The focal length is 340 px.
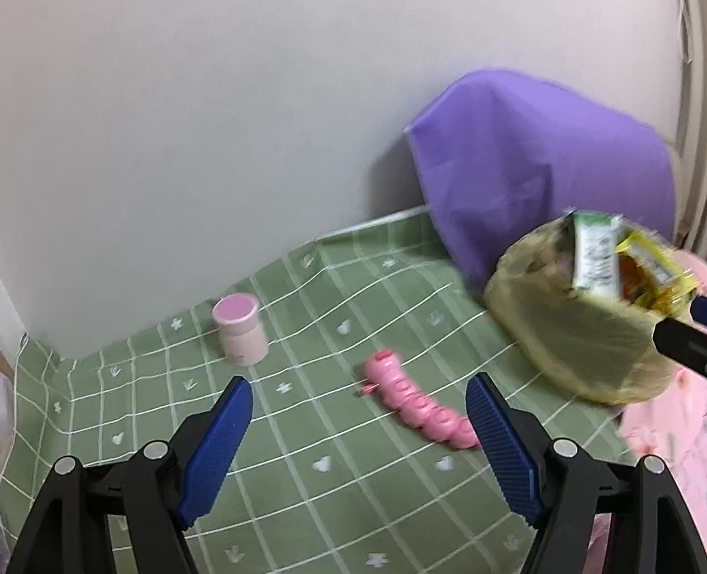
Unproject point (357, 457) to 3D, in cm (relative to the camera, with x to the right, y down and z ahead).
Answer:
(0.3, 15.2, 28.2)

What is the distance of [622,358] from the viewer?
27.5cm

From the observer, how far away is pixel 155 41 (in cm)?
26.5

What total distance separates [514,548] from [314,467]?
0.619ft

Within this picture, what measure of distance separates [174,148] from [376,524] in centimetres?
42.6

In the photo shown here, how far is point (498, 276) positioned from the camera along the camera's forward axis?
37.5 centimetres

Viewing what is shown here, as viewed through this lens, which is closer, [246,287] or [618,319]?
[618,319]

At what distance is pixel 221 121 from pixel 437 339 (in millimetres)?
353

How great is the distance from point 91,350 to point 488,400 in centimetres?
48.8

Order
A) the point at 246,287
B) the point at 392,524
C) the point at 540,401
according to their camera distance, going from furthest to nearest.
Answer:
the point at 246,287, the point at 540,401, the point at 392,524

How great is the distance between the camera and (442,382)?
1.129 ft

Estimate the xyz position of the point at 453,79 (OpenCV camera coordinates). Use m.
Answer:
(0.144, -0.307, 0.424)

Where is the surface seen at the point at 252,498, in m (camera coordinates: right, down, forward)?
(-0.087, 0.180, 0.246)

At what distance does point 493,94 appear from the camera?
413mm

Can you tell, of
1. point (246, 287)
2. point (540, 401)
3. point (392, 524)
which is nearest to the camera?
point (392, 524)

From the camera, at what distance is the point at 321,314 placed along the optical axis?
409 mm

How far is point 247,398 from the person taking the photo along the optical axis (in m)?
0.106

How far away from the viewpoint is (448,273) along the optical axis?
0.434 meters

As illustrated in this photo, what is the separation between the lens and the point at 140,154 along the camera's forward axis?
31.7 cm

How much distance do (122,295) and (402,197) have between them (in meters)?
0.396

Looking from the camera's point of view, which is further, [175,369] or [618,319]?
[175,369]
